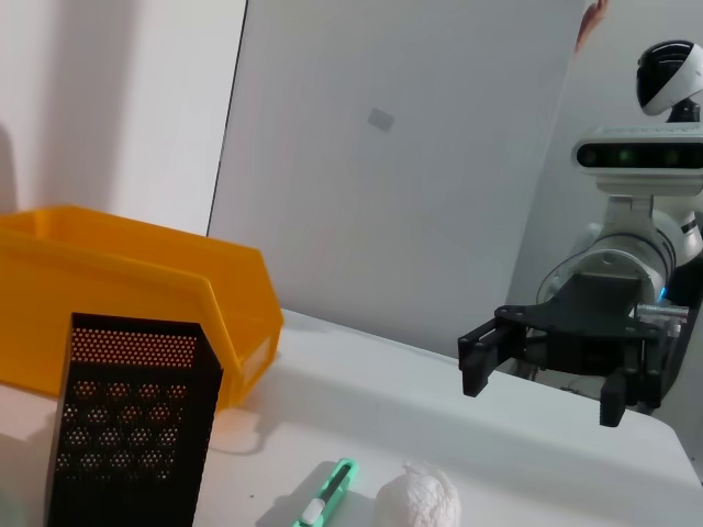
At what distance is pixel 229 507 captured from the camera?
1.342 feet

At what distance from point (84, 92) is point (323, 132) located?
12.39 inches

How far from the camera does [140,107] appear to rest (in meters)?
0.665

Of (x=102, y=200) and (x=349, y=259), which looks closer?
(x=102, y=200)

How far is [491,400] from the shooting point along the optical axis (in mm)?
687

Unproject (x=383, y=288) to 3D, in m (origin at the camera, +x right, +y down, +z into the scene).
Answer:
(0.050, 0.028, 0.840)

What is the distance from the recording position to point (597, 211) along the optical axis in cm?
216.3

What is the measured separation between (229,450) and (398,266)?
1.342 ft

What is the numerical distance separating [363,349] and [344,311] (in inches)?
4.32

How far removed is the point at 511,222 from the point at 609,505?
0.366 meters

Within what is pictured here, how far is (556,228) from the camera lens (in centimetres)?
219.4

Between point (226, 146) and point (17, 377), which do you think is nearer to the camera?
point (17, 377)

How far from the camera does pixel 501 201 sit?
79.7 cm

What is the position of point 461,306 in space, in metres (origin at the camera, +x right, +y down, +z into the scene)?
(0.145, 0.050, 0.826)

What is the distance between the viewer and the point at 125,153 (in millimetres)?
665

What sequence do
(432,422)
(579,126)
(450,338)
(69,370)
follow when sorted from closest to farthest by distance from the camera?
(69,370), (432,422), (450,338), (579,126)

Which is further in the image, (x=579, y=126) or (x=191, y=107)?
(x=579, y=126)

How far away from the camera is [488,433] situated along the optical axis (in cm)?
60.3

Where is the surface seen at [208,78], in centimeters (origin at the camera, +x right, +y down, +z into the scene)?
(-15.7, -21.7, 77.6)

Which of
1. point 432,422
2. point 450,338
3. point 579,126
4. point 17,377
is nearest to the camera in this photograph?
point 17,377

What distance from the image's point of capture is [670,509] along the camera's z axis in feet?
1.756

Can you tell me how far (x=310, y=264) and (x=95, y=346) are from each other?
494mm

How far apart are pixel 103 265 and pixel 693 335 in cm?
177.2
